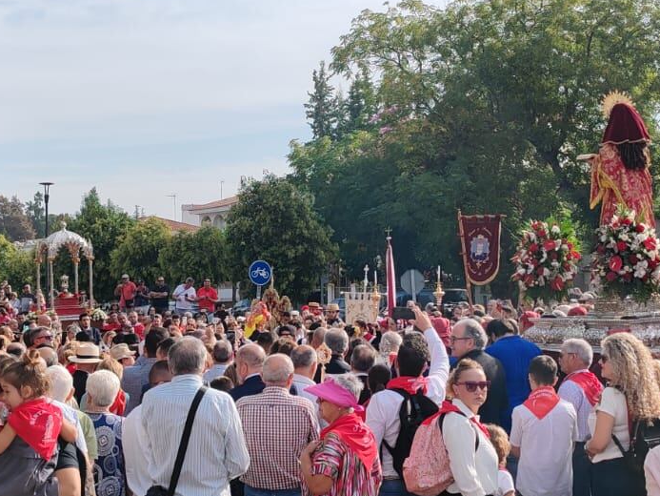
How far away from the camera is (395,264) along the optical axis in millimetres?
44664

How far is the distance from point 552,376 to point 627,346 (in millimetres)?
784

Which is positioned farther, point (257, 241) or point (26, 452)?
point (257, 241)

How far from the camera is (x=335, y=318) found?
16.5 m

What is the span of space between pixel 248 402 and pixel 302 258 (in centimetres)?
3407

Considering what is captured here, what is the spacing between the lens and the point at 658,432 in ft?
19.7

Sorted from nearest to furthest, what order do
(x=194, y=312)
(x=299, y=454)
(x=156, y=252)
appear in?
1. (x=299, y=454)
2. (x=194, y=312)
3. (x=156, y=252)

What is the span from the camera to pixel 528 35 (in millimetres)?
37219

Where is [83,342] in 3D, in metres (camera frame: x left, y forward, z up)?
(2.73, 11.69, -1.05)

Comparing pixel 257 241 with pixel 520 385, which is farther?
pixel 257 241

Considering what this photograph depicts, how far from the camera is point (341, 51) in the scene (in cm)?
4227

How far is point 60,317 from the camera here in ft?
88.4

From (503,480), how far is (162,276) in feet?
138

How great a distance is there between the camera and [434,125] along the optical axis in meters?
39.7

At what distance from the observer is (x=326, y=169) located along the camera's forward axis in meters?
47.5

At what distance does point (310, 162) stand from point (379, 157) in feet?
26.6

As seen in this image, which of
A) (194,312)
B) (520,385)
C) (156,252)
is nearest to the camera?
(520,385)

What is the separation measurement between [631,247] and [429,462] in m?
8.91

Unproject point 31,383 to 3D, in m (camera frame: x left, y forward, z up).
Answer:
(1.39, 4.91, -0.63)

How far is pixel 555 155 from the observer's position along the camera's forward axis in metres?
38.4

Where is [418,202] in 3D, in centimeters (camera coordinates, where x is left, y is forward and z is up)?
(-324, 3871, 166)

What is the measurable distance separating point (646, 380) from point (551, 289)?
10131 millimetres

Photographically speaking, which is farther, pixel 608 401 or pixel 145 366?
pixel 145 366
